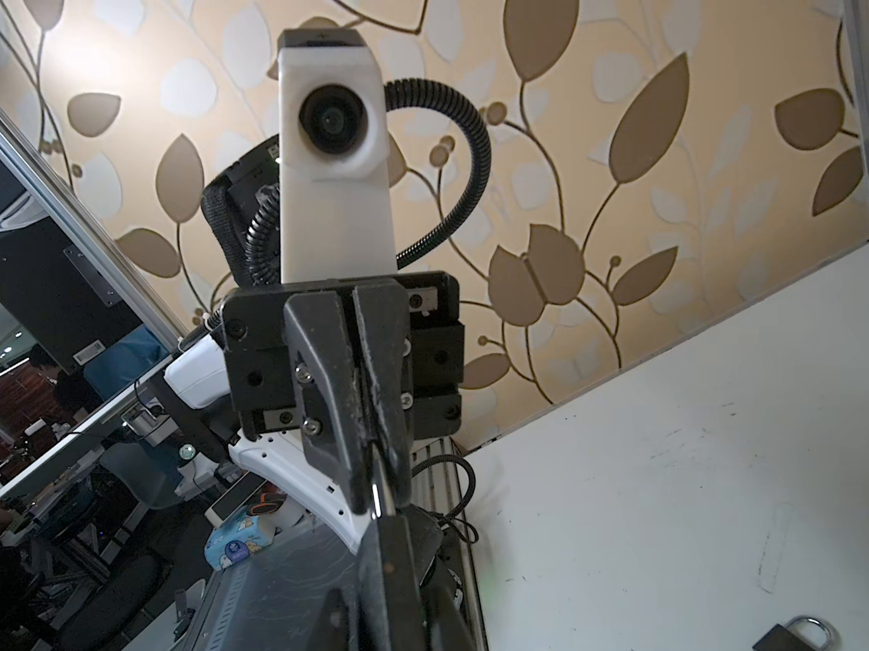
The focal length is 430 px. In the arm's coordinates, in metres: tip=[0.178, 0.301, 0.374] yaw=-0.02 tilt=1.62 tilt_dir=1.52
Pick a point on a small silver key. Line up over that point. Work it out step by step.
Small silver key: at (379, 489)
Spot straight below the gripper: (384, 611)
Error right in the image ≈ 0.007 m
Error up in the image ≈ 0.021 m
Image right, in the arm's axes = (cos(yaw), sin(yaw)) = (cos(-0.02), sin(-0.02)) = (1.000, -0.020)
Image up, in the arm's axes = (-sin(yaw), cos(yaw)) = (0.020, 1.000)
Move = error right · image right + error up · image up = 0.007 · (1.000, -0.020) + 0.021 · (0.020, 1.000) = (0.007, 0.021) m
Goal = tip + move = (0.178, 0.301) + (0.007, 0.021) = (0.185, 0.322) m
Length of the move = √(0.007² + 0.021²) = 0.022 m
Lined up to begin with (within 0.02 m)? 0.022 ≥ 0.02, so no
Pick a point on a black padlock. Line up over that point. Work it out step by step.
Black padlock: at (792, 650)
Spot straight below the gripper: (384, 611)
Error right in the image ≈ 0.145 m
Error up in the image ≈ 0.145 m, after correcting for the viewing angle (in raw pixels, the point is below the landing spot)
Image right, in the arm's axes = (cos(yaw), sin(yaw)) = (cos(-0.02), sin(-0.02)) = (1.000, -0.020)
Image up, in the arm's axes = (-sin(yaw), cos(yaw)) = (0.020, 1.000)
Move = error right · image right + error up · image up = 0.145 · (1.000, -0.020) + 0.145 · (0.020, 1.000) = (0.148, 0.142) m
Goal = tip + move = (0.178, 0.301) + (0.148, 0.142) = (0.326, 0.443) m
Length of the move = √(0.148² + 0.142²) = 0.205 m
Lined up to begin with (within 0.02 m)? 0.205 ≥ 0.02, so no
